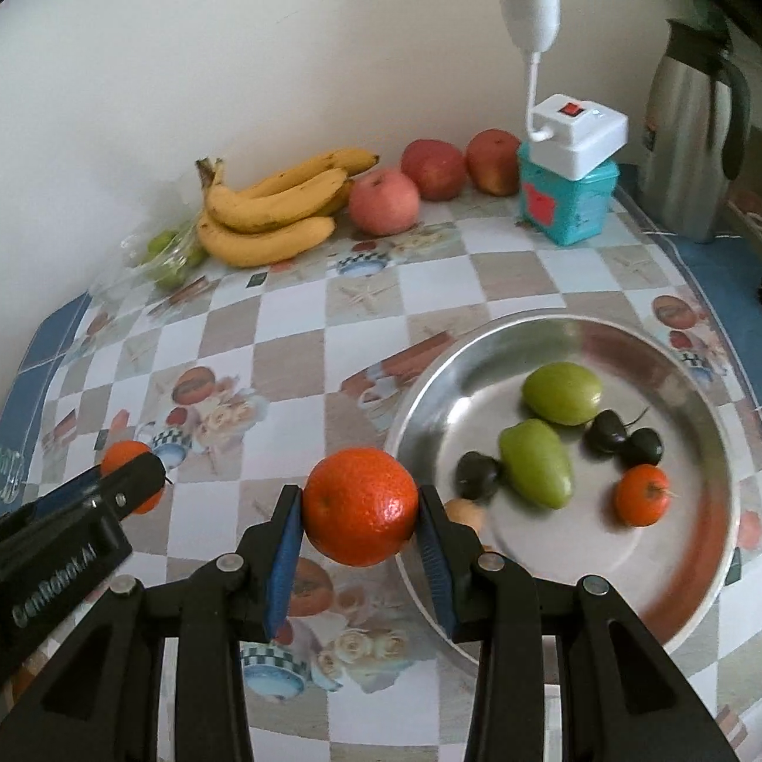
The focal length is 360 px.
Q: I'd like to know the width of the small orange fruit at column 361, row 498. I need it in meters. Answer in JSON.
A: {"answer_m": 0.036}
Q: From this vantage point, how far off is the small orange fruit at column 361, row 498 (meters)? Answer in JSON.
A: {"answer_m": 0.103}
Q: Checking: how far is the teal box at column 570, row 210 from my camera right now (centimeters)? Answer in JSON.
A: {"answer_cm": 23.8}
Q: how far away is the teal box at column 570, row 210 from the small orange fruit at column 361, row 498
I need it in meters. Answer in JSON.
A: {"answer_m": 0.300}
